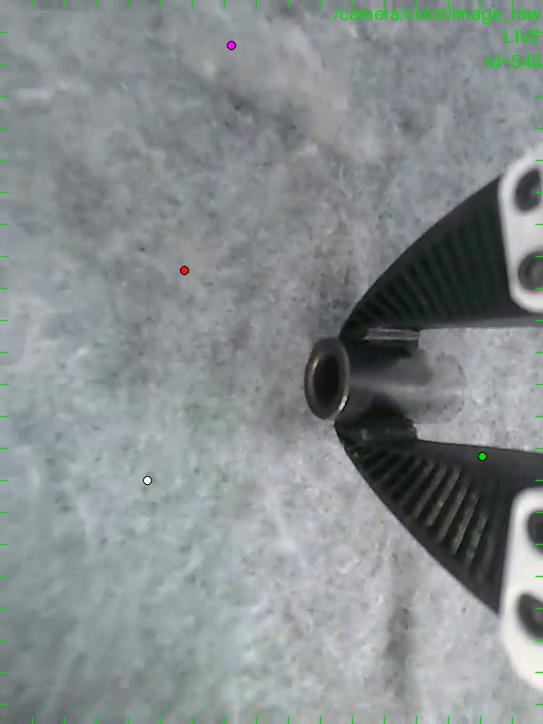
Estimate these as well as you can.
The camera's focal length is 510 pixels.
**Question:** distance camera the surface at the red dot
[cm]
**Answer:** 10.8 cm

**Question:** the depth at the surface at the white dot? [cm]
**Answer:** 10.7 cm

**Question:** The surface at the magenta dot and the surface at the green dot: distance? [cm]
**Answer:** 9.7 cm

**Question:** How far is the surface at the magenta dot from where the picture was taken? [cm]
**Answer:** 11.0 cm

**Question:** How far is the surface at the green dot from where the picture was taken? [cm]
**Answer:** 9.0 cm

